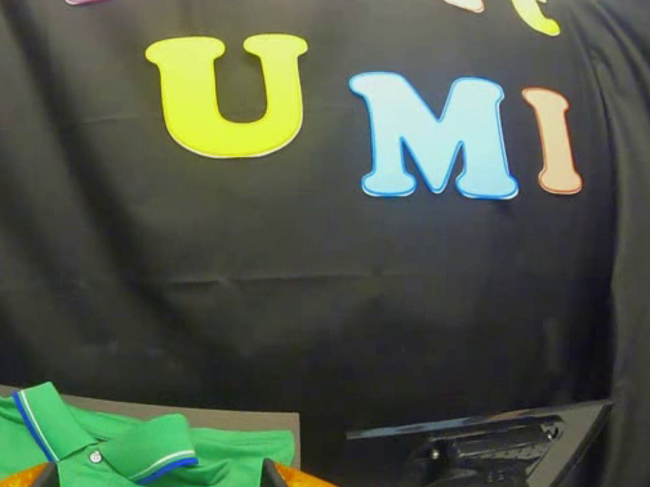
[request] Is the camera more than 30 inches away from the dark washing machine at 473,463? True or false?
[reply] false
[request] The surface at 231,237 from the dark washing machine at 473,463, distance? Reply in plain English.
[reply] Roughly 26.0 inches in a straight line.
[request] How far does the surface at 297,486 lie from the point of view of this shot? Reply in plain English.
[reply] About 4.5 inches from the camera.
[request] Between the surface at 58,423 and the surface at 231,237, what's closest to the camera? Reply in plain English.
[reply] It looks like the surface at 58,423 is nearer.
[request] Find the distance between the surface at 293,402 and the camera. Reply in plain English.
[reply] It's 36.7 inches away.
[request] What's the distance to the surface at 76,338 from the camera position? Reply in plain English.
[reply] 31.4 inches from the camera.
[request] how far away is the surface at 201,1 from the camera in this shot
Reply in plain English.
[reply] Its depth is about 29.6 inches.
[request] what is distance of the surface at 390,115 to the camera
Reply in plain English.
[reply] Estimated at 33.9 inches.
